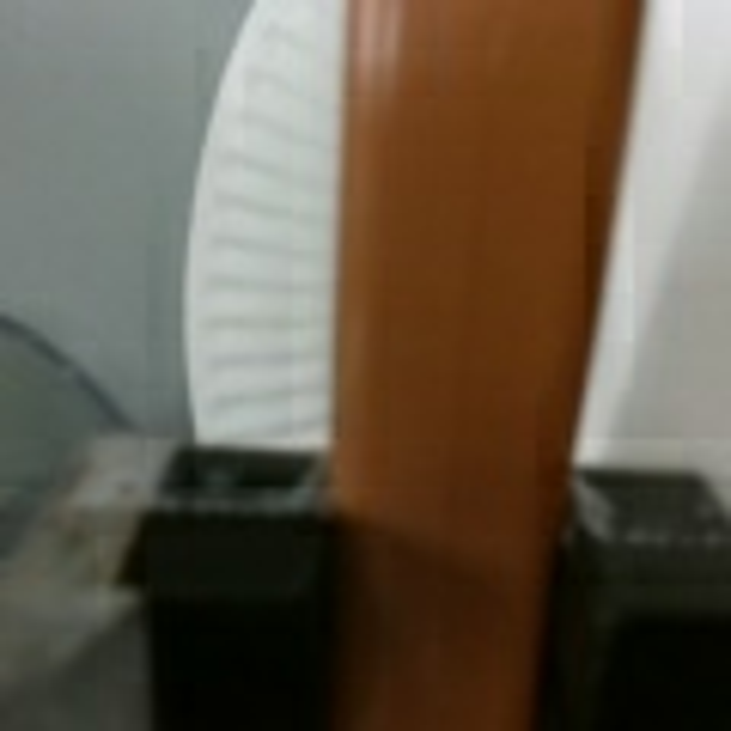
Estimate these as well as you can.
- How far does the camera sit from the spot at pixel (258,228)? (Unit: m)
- 0.202m
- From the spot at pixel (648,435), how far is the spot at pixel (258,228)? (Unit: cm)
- 9.4cm
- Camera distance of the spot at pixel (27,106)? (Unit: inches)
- 10.4in
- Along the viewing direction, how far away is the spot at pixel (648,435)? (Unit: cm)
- 16.9cm
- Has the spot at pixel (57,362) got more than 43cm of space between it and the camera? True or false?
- false
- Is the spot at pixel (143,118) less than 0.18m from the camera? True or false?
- false
